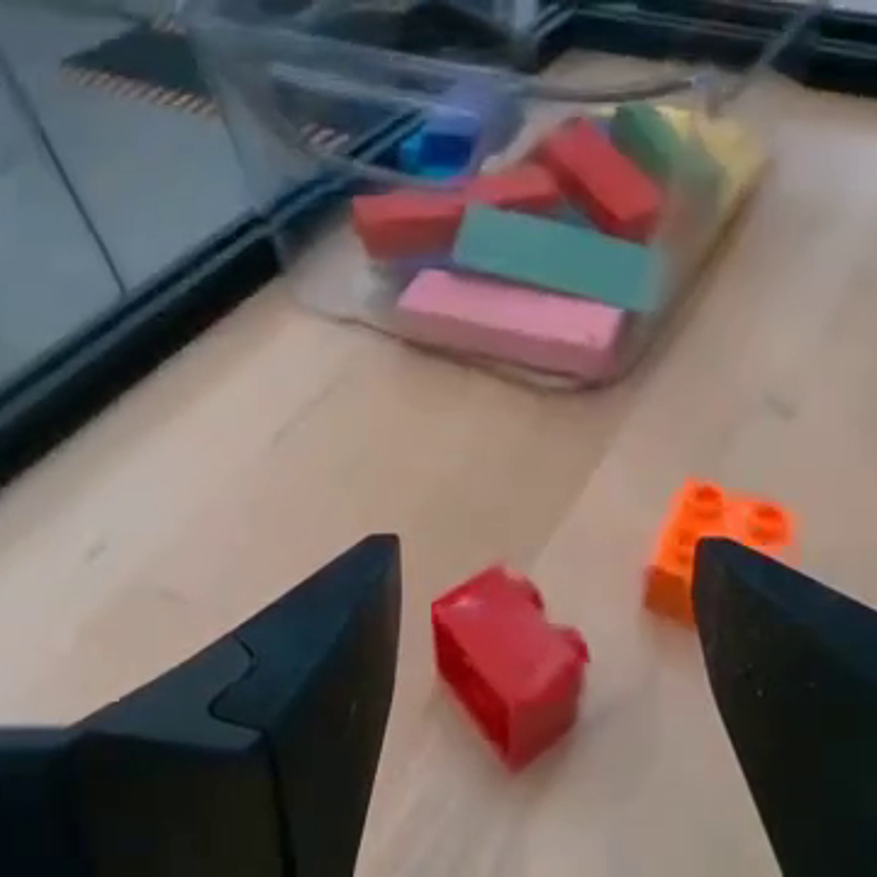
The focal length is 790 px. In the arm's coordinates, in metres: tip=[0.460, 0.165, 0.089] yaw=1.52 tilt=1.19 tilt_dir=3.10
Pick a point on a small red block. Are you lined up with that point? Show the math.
Small red block: pixel (507, 663)
Spot straight below the gripper: (535, 847)
Offset right in the picture ≈ -0.005 m
Offset up in the picture ≈ 0.026 m
Picture right, in the arm's axes = (cos(yaw), sin(yaw)) = (cos(1.52), sin(1.52)) = (0.051, 0.999)
Picture up, in the arm's axes = (-sin(yaw), cos(yaw)) = (-0.999, 0.051)
Move = offset right × picture right + offset up × picture up = -0.005 × (0.051, 0.999) + 0.026 × (-0.999, 0.051) = (-0.026, -0.004) m
New position = tip + move = (0.460, 0.165) + (-0.026, -0.004) = (0.434, 0.161) m
Distance to move = √((-0.026)² + (-0.004)²) = 0.026 m
Lined up (within 0.02 m)? 0.026 ≥ 0.02, so no
